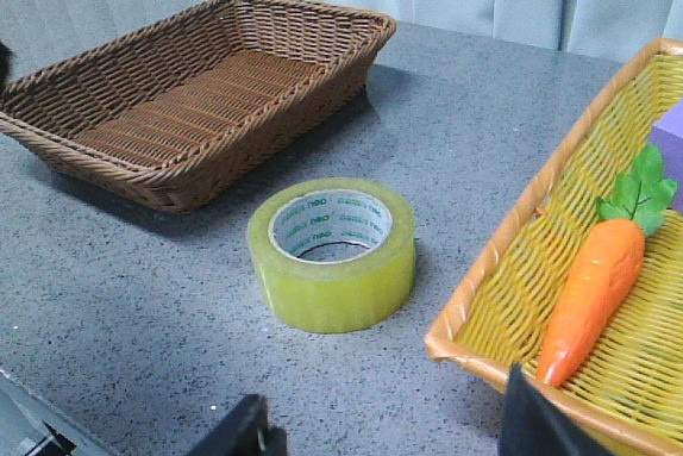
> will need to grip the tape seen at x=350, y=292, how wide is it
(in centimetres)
The tape seen at x=350, y=292: about 10 cm.
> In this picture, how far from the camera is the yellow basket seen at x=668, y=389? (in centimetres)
Depth: 33 cm.
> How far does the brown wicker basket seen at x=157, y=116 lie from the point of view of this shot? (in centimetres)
About 59 cm from the camera.
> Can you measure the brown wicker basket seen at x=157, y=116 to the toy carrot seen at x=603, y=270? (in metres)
Approximately 0.46 m.
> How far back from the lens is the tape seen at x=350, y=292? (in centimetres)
Its depth is about 36 cm.
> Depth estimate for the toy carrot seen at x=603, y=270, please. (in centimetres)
About 35 cm.
